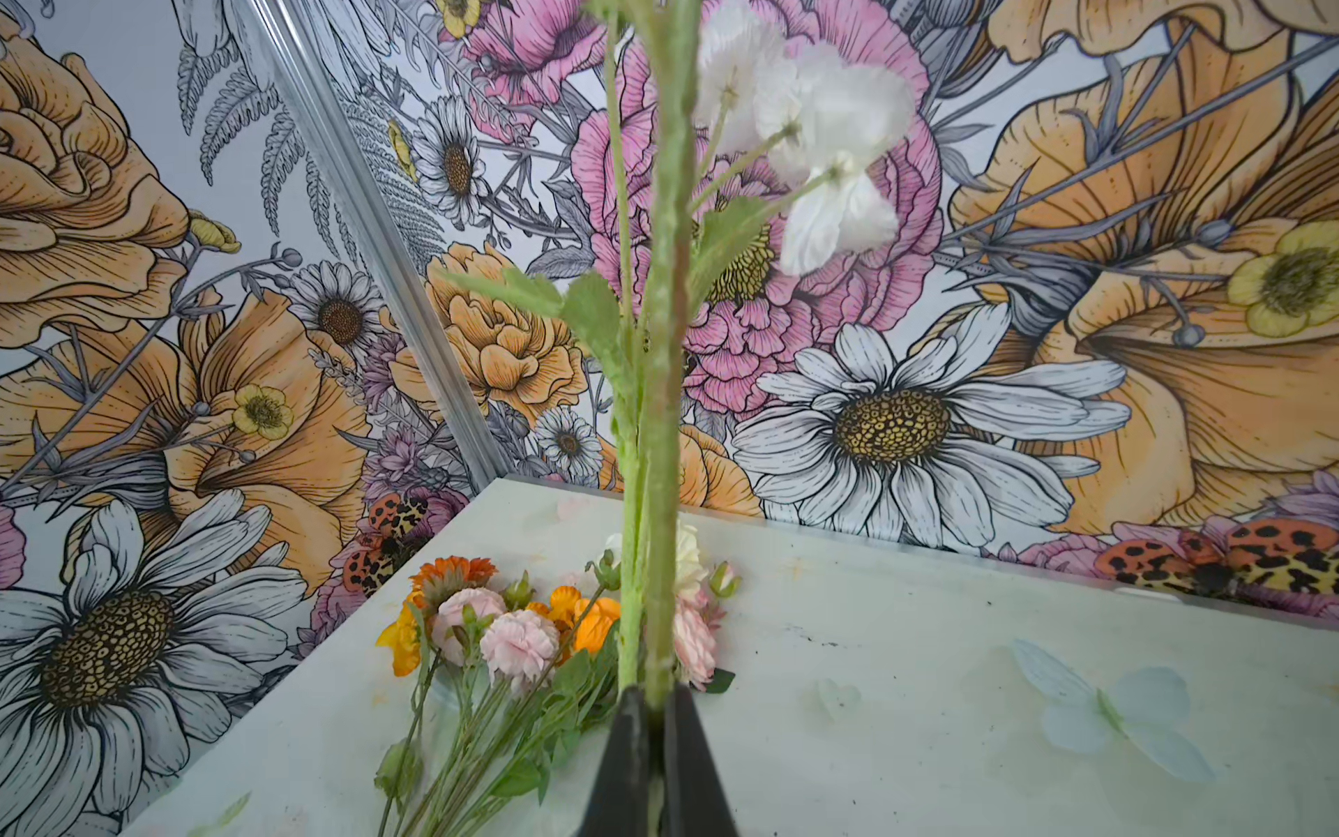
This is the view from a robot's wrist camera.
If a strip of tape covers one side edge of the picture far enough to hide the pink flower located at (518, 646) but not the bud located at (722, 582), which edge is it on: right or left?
left

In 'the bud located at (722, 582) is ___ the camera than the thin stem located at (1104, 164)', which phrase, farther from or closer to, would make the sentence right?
farther from

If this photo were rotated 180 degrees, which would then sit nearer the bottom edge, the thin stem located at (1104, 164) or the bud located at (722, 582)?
the thin stem

